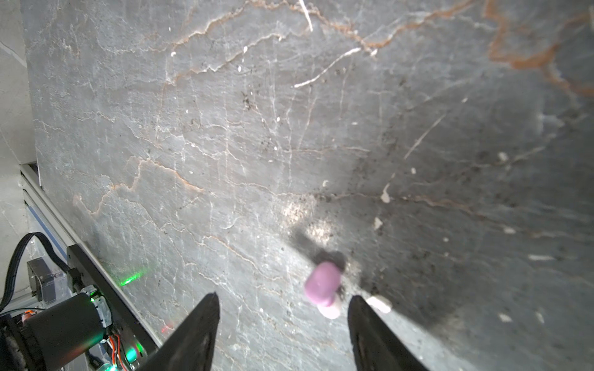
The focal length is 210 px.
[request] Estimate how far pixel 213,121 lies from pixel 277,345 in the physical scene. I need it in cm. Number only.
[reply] 15
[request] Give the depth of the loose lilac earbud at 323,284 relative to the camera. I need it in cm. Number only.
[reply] 11
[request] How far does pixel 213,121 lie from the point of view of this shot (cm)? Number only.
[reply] 14
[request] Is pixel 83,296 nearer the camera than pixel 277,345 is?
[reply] No.
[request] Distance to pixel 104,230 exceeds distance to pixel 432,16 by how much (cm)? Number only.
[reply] 17
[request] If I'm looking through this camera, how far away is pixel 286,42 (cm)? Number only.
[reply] 10
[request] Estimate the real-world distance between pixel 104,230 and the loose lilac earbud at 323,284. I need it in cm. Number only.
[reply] 27
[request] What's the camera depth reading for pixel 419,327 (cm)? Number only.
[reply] 10
